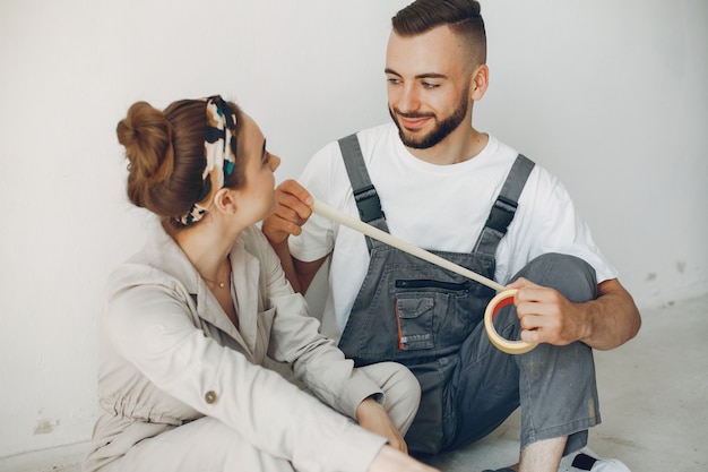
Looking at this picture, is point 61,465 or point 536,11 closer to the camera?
point 61,465

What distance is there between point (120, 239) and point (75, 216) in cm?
12

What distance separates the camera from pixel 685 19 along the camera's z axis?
2924mm

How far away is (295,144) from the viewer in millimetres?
2244

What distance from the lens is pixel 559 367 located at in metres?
1.69

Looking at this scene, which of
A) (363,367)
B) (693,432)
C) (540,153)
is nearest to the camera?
(363,367)

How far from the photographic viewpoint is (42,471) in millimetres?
2010

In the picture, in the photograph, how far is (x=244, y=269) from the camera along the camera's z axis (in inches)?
68.0

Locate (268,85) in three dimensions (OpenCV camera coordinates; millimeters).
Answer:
(-224, -395, 2152)

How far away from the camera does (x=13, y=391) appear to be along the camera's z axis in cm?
200

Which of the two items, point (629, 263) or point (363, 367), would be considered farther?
point (629, 263)

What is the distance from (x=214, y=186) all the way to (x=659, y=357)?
1789 mm

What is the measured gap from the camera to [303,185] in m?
2.04

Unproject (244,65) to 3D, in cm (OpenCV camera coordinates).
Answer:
(-28, -44, 211)

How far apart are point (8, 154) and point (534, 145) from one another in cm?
162

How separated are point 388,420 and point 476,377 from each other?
36 centimetres

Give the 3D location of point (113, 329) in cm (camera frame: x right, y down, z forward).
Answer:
(-42, 16, 143)

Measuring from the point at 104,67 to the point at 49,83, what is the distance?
131mm

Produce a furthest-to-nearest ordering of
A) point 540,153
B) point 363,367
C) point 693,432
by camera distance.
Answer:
point 540,153, point 693,432, point 363,367

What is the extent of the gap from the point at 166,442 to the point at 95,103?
33.9 inches

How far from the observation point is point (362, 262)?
2.03m

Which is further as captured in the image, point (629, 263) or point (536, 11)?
point (629, 263)

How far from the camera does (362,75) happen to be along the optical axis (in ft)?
7.50
